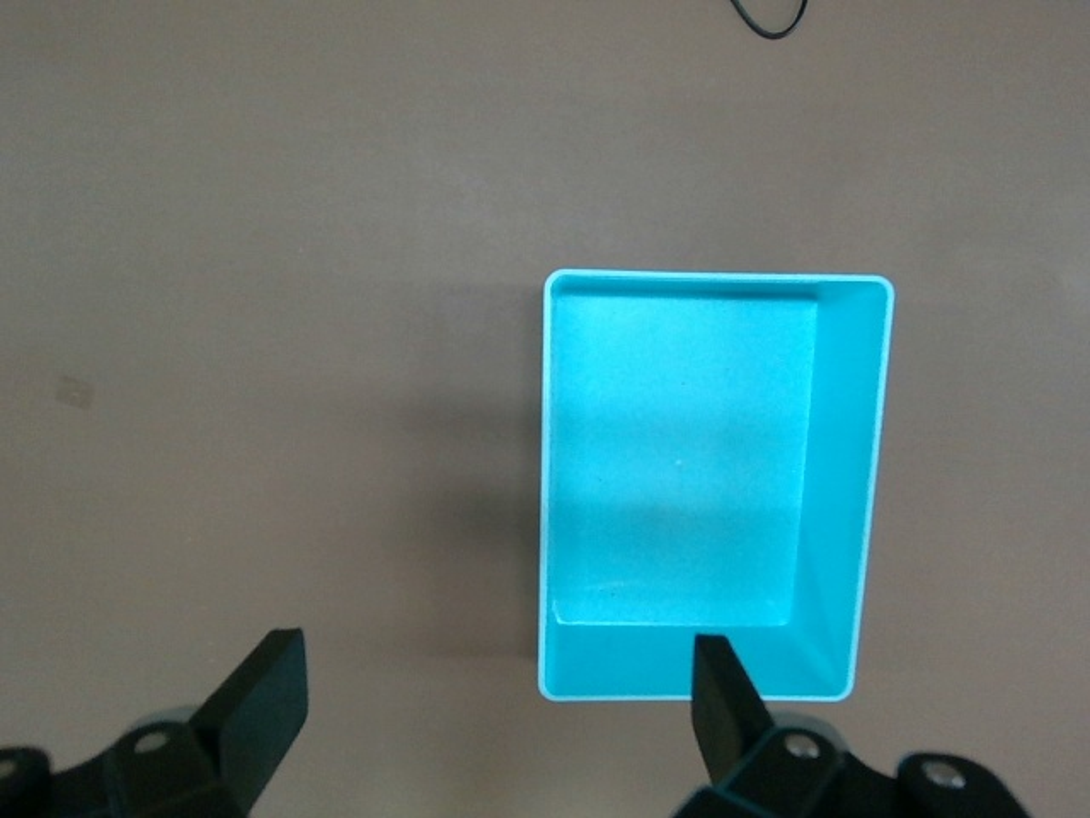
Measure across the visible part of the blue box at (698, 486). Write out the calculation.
Physical size ~ 26.0 cm
Endpoints: (543, 484), (875, 490)
Size in pixels = sqrt((875 - 543)**2 + (490 - 484)**2) = 332 px
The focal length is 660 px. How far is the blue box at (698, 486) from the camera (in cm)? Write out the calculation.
Depth = focal length * physical size / size in pixels = 660 * 26.0 / 332 = 51.7 cm
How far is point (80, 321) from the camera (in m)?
0.54
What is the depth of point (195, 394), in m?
0.56
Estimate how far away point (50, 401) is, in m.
0.55
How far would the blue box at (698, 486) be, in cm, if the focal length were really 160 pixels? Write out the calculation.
Depth = focal length * physical size / size in pixels = 160 * 26.0 / 332 = 12.5 cm
